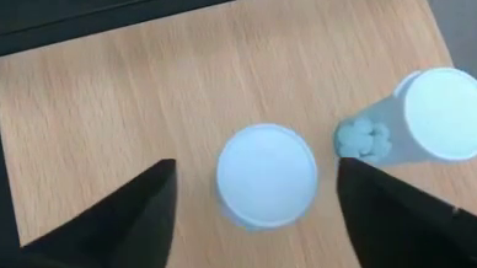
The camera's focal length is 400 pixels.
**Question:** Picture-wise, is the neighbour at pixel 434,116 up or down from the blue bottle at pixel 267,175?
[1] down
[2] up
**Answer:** [2] up

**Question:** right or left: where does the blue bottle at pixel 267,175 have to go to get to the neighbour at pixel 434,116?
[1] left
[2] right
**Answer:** [2] right

